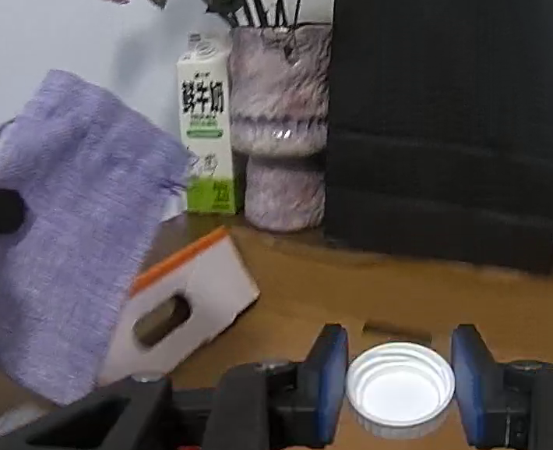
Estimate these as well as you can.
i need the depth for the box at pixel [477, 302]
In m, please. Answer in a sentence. The z-distance from the camera to the box at pixel [477, 302] is 0.422 metres.
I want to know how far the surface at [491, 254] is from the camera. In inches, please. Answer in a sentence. The surface at [491, 254] sits 22.1 inches from the camera.
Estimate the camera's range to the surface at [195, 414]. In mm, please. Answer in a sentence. The camera is separated from the surface at [195, 414] by 95 millimetres.
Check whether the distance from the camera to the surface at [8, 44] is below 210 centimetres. Yes
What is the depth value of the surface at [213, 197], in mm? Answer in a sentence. The camera is separated from the surface at [213, 197] by 772 millimetres.
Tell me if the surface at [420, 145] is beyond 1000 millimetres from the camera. No
